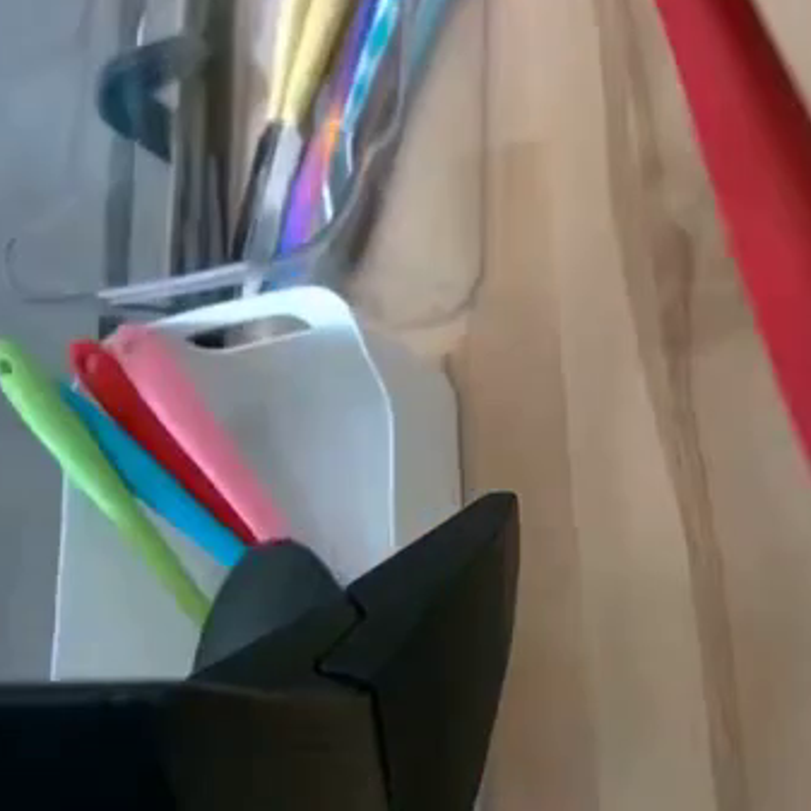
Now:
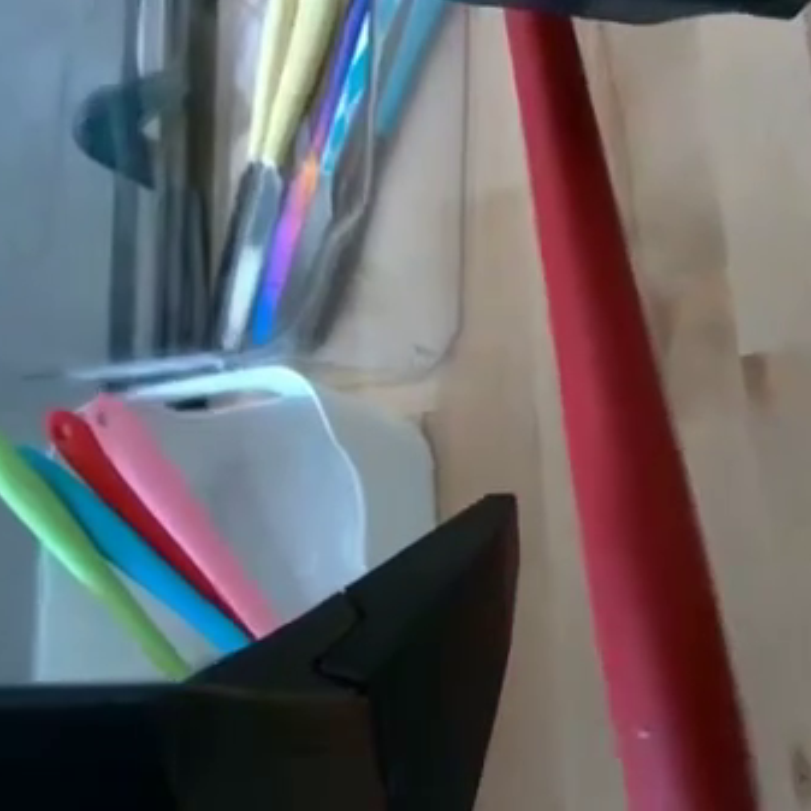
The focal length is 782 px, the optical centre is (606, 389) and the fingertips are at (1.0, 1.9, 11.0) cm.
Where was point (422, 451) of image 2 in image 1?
[448, 397]
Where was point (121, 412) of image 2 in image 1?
[147, 342]
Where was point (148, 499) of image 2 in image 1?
[174, 429]
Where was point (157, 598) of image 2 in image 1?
[181, 530]
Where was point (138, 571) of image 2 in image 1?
[162, 504]
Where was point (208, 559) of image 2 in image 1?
[236, 492]
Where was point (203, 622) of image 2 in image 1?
[228, 552]
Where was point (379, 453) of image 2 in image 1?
[409, 389]
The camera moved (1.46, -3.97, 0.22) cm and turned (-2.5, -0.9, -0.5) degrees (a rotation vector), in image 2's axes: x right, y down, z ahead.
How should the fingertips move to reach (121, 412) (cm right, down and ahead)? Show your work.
In image 1: (147, 342)
Lens distortion: small
With the camera's turn undone = (147, 342) rotated by (2.5, 0.9, 0.5) degrees = (162, 304)
Disparity in y = 304 − 412 = -108 px
Pixels from centre = 304 − 389 = -85 px
Depth = (focal length × move down − pixels from centre × move ahead) ÷ disparity = (782 × (-3.97) − (-85) × 0.22) ÷ (-108) = (-3104.54 − (-18.7)) ÷ (-108) = -3085.84 ÷ (-108) = 28.6 cm
Right of the camera ≈ -18.0 cm
Down from the camera ≈ 0.8 cm
From the fingertips = (right, down, depth) − fingertips = (-18.0, 0.8, 28.6) − (1.0, 1.9, 11.0) = (-19.0, -1.1, 17.6) cm
Would the fingertips close on that exact spot? no
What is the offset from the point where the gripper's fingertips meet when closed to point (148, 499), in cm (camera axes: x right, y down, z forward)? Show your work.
In image 1: (174, 429)
Lens distortion: small
With the camera's turn undone = (174, 429) rotated by (2.5, 0.9, 0.5) degrees = (190, 391)
Disparity in y = 391 − 499 = -108 px
Pixels from centre = 391 − 389 = 2 px
Depth = (focal length × move down − pixels from centre × move ahead) ÷ disparity = (782 × (-3.97) − 2 × 0.22) ÷ (-108) = (-3104.54 − 0.44) ÷ (-108) = -3104.98 ÷ (-108) = 28.7 cm
Right of the camera ≈ -17.0 cm
Down from the camera ≈ 4.1 cm
From the fingertips = (right, down, depth) − fingertips = (-17.0, 4.1, 28.7) − (1.0, 1.9, 11.0) = (-18.0, 2.2, 17.7) cm
Would the fingertips close on that exact spot? no
